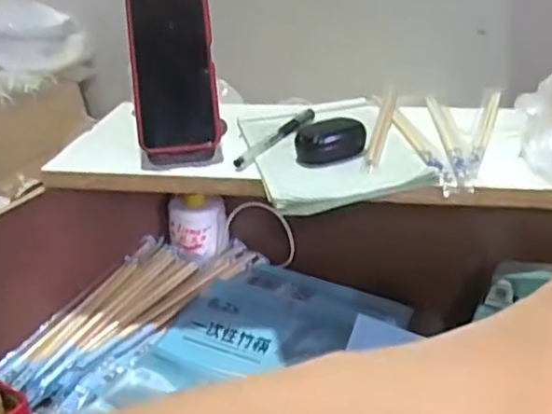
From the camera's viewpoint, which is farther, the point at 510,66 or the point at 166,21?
the point at 510,66

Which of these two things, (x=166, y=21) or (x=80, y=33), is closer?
(x=166, y=21)

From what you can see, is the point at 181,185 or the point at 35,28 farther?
the point at 35,28

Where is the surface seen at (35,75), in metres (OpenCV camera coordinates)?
(-0.460, -0.253, 1.268)

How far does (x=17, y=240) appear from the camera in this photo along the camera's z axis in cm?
63.5

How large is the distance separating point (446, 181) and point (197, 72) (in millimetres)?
266

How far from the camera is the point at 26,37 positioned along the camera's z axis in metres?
1.307

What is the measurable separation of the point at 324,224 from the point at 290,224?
0.040 meters

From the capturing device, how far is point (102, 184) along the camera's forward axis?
65.6 cm

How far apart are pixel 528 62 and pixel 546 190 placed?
42.2cm

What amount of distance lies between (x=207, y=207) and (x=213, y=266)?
0.228ft

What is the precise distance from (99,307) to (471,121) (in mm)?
447

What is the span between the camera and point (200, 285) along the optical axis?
728mm

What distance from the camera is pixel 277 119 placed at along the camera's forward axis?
2.327ft

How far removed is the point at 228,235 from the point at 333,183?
25.3 centimetres

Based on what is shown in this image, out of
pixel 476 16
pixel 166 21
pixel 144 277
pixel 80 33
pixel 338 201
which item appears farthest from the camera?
pixel 80 33

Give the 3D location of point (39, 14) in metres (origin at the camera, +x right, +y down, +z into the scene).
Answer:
(-0.473, -0.386, 1.323)

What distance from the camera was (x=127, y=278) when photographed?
0.736 meters

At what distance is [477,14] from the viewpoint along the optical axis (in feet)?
2.980

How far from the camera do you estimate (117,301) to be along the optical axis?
0.711 m

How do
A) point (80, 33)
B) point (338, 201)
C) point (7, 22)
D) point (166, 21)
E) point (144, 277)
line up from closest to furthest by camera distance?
point (338, 201)
point (166, 21)
point (144, 277)
point (7, 22)
point (80, 33)

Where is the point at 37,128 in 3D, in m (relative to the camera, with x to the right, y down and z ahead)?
(-0.472, -0.156, 1.310)

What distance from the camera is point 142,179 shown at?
0.651 meters
